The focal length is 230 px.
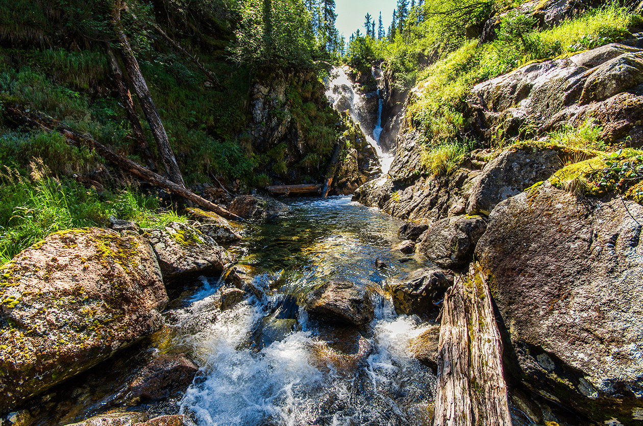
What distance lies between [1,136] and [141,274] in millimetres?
5086

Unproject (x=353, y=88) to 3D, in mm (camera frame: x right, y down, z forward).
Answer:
(4167, -16334, 29719)

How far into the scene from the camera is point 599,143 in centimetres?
431

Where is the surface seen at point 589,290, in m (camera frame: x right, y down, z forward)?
(2.98, 0.86, 2.53)

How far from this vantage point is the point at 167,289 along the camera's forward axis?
4574mm

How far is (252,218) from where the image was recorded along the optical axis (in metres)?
9.71

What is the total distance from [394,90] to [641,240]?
28868mm

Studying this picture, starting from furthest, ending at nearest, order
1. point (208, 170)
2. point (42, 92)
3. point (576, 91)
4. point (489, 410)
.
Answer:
point (208, 170) → point (42, 92) → point (576, 91) → point (489, 410)

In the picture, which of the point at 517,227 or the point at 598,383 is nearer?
the point at 598,383

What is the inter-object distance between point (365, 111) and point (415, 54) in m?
8.71

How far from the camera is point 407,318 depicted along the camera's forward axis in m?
4.08

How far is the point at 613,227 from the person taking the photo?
2605 millimetres

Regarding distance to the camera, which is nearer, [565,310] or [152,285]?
[565,310]

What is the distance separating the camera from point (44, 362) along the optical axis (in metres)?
2.36

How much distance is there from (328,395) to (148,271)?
3.58 metres

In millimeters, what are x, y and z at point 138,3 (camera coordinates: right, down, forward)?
(-8363, -9587, 10398)

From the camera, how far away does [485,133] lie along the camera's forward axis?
7.45 metres

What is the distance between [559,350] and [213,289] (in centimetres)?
546

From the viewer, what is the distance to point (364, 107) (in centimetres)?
2786

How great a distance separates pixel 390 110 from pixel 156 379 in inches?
1189

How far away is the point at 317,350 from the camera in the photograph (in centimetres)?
353

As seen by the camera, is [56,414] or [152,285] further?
[152,285]

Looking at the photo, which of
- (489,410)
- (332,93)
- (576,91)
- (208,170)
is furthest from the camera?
(332,93)
